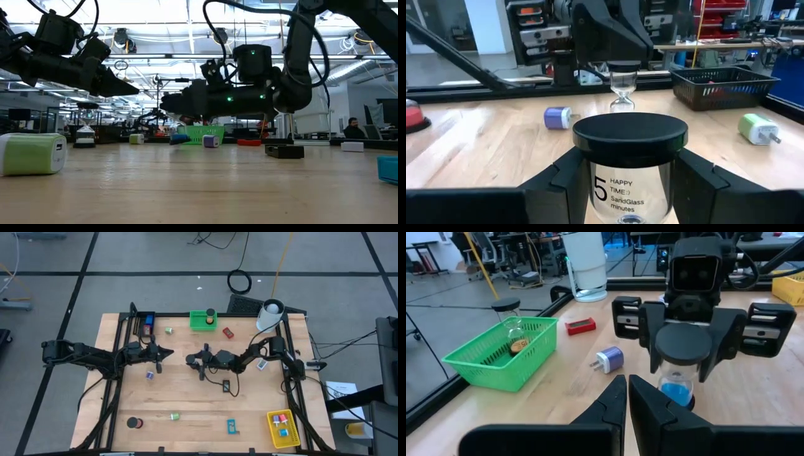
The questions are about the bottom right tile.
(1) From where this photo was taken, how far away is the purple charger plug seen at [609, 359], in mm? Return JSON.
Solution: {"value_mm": 299}
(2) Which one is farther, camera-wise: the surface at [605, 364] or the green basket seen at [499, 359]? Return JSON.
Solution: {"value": "green basket seen at [499, 359]"}
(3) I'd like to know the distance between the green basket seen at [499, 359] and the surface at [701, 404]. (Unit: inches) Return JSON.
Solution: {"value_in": 13.3}
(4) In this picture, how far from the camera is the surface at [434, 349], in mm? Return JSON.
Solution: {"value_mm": 2143}
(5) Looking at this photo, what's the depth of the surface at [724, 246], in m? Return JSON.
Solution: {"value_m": 0.194}
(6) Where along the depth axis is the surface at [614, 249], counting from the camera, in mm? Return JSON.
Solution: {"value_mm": 4944}
